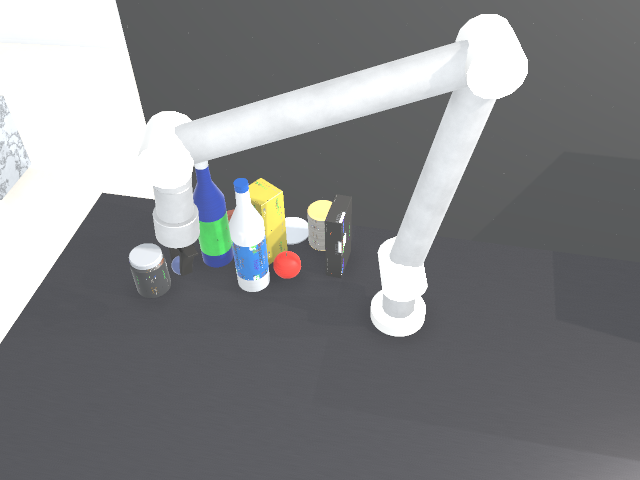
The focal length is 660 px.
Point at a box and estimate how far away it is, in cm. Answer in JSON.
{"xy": [338, 235], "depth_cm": 146.8}
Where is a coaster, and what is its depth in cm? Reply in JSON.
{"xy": [296, 230], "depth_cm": 168.1}
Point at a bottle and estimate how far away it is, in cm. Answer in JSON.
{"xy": [212, 219], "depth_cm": 149.1}
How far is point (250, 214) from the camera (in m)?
1.399
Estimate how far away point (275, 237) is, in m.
1.565
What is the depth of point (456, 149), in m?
1.116
